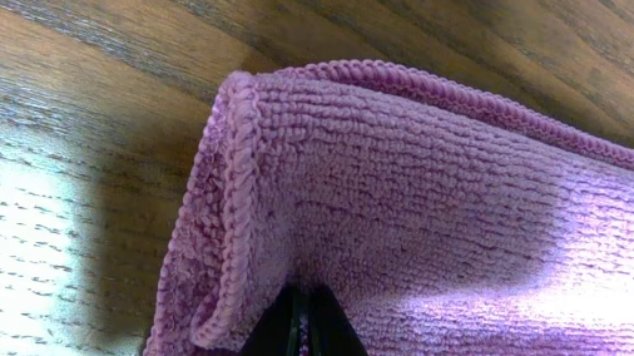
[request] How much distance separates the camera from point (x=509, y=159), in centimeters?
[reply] Its depth is about 9.7 cm.
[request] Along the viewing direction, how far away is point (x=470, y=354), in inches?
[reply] Its depth is about 4.4 in.
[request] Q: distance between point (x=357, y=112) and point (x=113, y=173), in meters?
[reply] About 0.052 m, straight-line.
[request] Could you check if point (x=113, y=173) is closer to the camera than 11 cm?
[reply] yes
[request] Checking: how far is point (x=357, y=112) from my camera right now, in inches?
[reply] Depth: 3.2 in.
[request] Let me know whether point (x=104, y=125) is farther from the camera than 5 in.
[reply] no
